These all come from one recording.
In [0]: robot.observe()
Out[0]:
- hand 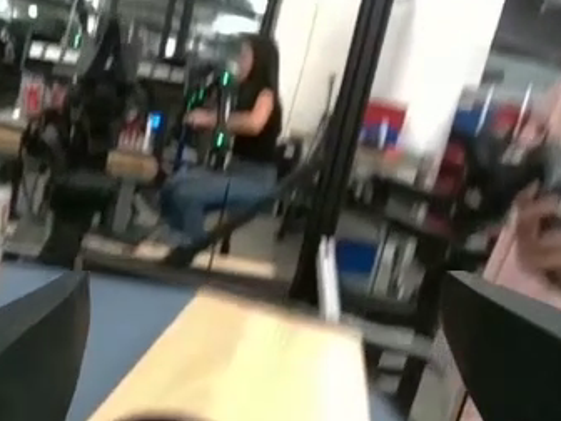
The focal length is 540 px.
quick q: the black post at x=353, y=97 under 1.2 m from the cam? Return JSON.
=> {"answer": true}
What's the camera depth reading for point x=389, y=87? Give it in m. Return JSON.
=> {"answer_m": 4.40}
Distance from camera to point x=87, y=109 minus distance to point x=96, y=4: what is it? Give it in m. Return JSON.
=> {"answer_m": -3.69}
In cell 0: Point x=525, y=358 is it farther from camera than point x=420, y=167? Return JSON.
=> {"answer": false}
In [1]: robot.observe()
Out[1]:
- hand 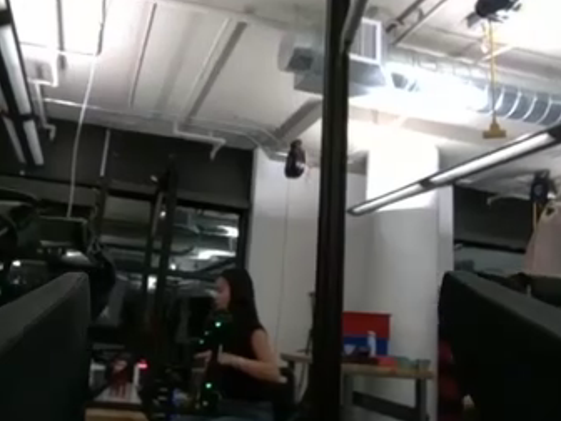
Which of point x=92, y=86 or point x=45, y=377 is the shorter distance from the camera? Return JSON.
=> {"answer": "point x=45, y=377"}
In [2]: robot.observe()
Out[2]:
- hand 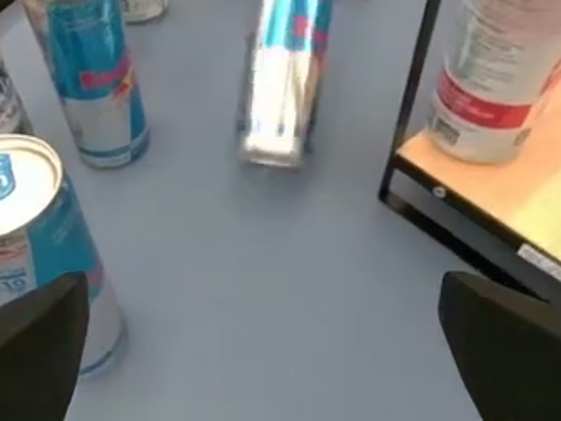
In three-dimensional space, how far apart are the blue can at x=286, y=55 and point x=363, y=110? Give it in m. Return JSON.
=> {"answer_m": 0.09}
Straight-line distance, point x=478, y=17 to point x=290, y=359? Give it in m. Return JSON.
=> {"answer_m": 0.19}
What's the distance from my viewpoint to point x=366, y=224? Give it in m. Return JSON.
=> {"answer_m": 0.35}
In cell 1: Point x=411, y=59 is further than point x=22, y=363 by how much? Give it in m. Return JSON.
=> {"answer_m": 3.20}
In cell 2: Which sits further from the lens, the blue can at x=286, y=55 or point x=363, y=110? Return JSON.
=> {"answer": "point x=363, y=110"}
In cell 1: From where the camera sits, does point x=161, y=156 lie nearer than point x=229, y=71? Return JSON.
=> {"answer": false}
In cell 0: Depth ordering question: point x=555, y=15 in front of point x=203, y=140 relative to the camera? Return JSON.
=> {"answer": false}
